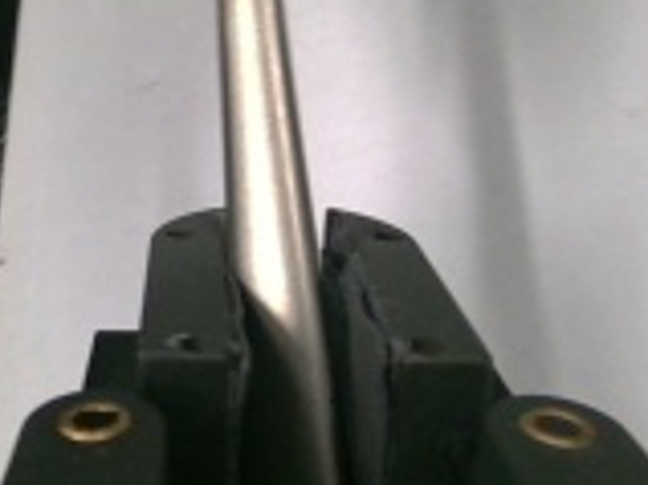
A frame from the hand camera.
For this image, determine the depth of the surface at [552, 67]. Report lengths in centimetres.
The surface at [552, 67] appears at a camera distance of 16.1cm.
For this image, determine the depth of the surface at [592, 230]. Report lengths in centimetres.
The surface at [592, 230] appears at a camera distance of 14.9cm.
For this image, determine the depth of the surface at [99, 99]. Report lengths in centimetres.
The surface at [99, 99] appears at a camera distance of 17.6cm.
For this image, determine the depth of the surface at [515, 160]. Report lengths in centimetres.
The surface at [515, 160] appears at a camera distance of 15.6cm.
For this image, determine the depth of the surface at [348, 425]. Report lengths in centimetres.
The surface at [348, 425] appears at a camera distance of 8.4cm.
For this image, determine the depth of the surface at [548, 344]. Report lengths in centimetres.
The surface at [548, 344] appears at a camera distance of 14.3cm.
